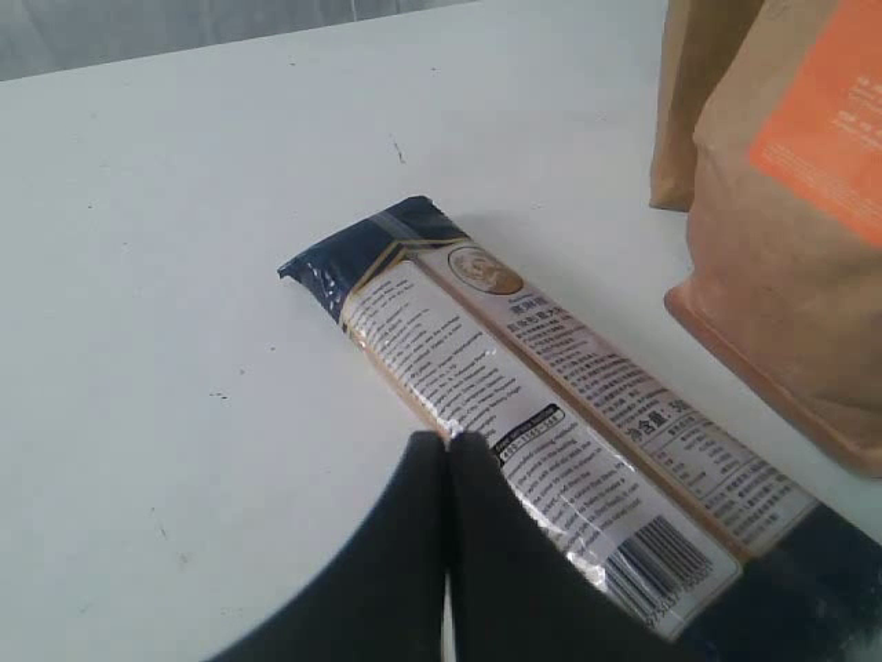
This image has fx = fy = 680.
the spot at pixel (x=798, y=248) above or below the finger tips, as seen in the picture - Above
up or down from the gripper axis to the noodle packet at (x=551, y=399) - Down
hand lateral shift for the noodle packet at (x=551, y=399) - 4 centimetres to the right
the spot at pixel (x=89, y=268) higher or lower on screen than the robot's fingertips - Higher
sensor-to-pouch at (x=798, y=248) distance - 25 centimetres
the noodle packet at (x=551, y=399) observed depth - 27 centimetres
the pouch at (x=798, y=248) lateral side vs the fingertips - Right
